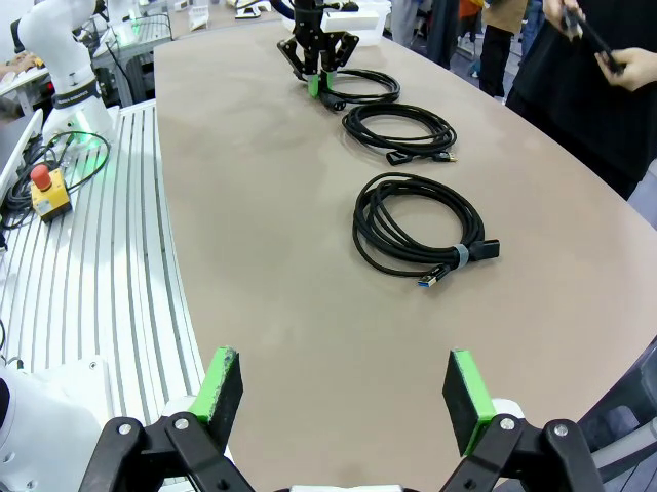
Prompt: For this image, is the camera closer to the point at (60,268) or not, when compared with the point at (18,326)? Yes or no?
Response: no

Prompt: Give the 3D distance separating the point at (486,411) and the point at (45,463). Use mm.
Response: 370 millimeters

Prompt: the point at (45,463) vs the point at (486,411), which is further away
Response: the point at (45,463)

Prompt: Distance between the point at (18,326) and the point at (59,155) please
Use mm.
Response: 484 millimeters

